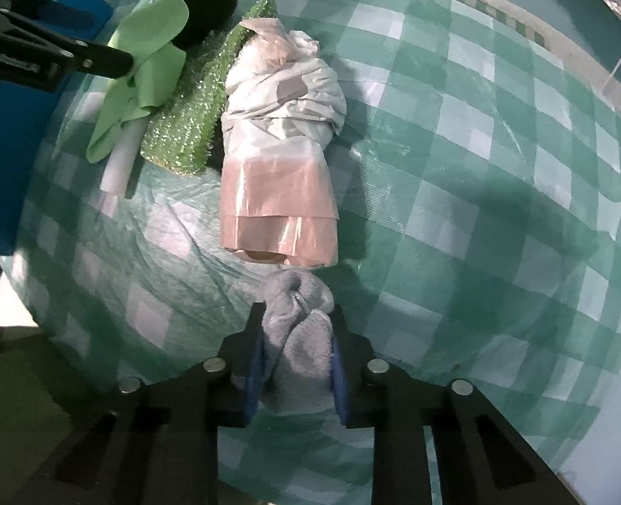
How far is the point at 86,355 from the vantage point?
14.9cm

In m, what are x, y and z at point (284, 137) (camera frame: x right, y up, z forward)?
(-0.010, 0.044, 0.102)

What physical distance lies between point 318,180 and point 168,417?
0.095m

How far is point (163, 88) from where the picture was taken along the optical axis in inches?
5.12

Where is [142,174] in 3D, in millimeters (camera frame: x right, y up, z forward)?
(-103, 47, 145)

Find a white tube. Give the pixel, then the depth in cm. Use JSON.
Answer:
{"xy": [119, 165], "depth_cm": 14.6}

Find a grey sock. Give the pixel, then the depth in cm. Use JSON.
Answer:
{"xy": [301, 334], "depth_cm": 9.6}

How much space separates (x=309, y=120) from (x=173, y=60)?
106 millimetres

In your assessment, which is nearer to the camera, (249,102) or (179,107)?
(249,102)

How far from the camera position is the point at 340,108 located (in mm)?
114

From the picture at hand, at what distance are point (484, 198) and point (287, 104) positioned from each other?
0.106 metres

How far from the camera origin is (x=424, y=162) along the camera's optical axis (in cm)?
12.7

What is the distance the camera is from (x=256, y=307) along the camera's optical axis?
107mm

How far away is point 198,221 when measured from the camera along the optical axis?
0.140 m

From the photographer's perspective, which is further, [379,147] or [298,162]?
[379,147]

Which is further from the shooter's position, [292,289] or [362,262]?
[362,262]

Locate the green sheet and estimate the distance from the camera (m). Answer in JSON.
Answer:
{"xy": [144, 70], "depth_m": 0.117}

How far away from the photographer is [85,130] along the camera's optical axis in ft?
0.506

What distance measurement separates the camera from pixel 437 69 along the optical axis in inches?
4.96

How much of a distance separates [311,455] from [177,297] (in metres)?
0.117
